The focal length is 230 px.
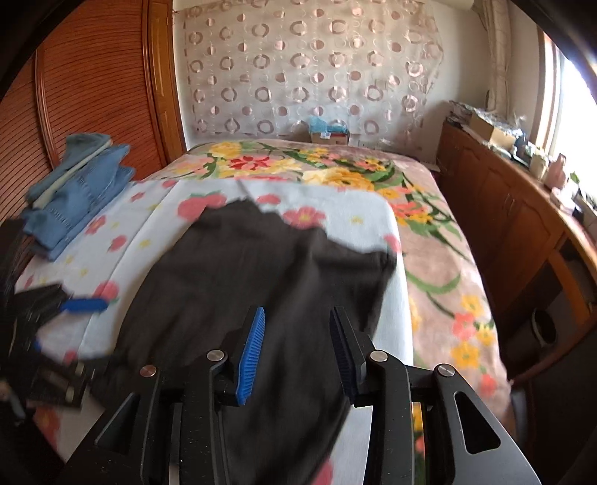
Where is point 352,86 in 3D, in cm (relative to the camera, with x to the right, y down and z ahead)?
(44.8, -136.3, 150.0)

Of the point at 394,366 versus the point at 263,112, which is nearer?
the point at 394,366

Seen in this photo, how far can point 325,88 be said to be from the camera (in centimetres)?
154.8

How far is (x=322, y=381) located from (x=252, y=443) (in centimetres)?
6.3

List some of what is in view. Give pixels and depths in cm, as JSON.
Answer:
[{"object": "floral blanket", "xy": [336, 168], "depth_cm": 105.3}]

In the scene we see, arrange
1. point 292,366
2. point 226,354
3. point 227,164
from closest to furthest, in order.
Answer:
point 226,354 < point 292,366 < point 227,164

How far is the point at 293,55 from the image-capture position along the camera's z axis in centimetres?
136.5

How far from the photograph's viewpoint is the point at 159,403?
5.6cm

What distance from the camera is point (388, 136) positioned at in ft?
5.619

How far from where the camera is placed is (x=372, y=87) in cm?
146.6

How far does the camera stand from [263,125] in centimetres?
183.2

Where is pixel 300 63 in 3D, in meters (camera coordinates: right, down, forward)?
(0.036, -1.535, 1.412)

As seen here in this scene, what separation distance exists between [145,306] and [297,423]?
151mm

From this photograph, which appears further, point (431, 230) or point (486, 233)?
point (486, 233)

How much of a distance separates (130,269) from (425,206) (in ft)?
3.194

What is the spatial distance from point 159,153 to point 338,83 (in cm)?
143.2

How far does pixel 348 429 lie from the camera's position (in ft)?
0.406

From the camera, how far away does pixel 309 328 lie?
6.83 inches
